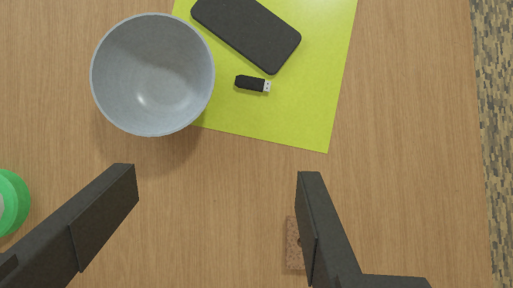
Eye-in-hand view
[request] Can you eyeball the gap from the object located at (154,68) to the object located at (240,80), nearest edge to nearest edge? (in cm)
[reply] 3.4 centimetres
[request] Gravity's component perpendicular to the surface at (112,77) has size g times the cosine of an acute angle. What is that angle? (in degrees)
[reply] 61 deg
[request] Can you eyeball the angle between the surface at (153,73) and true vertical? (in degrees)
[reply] 88 deg
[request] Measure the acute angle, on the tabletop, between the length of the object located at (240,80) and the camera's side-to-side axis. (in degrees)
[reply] 11 deg
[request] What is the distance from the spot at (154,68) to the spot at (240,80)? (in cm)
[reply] 11.8 centimetres
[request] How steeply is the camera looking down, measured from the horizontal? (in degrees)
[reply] 89 deg
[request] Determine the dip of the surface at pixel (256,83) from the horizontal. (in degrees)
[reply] 0 deg
